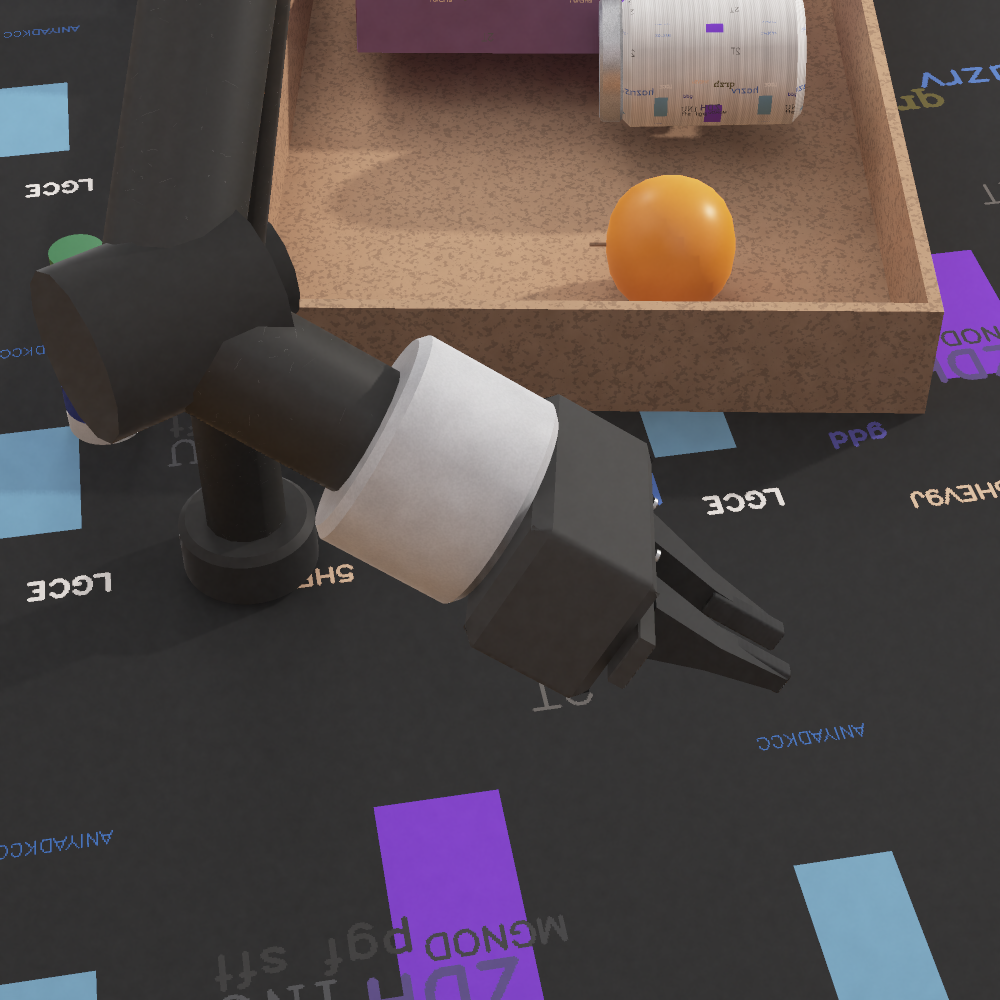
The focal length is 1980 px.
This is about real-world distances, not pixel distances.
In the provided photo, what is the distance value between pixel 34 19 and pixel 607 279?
20.46 inches

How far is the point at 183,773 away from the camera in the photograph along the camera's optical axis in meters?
0.960

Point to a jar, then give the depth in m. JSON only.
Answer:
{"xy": [701, 62], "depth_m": 1.252}

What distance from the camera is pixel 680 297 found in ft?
3.822

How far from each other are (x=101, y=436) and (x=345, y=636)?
0.441 meters

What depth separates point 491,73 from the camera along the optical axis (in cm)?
140.2

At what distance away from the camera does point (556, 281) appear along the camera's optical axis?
1.231 meters

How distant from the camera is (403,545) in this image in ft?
1.931

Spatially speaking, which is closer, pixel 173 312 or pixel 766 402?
pixel 173 312

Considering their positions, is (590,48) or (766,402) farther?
(590,48)

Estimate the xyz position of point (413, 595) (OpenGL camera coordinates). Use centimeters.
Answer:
(-4.6, -5.0, -104.4)

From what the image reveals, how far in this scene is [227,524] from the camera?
1016mm

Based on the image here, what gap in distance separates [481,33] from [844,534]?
0.465 m

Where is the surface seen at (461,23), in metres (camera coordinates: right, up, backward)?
(-0.026, 0.320, -1.329)

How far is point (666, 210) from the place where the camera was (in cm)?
115.0

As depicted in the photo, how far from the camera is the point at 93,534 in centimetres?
107.8

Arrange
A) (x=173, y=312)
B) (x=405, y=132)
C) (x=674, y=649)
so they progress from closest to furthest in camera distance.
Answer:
(x=173, y=312)
(x=674, y=649)
(x=405, y=132)

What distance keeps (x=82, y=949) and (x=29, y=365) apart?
41.6 cm
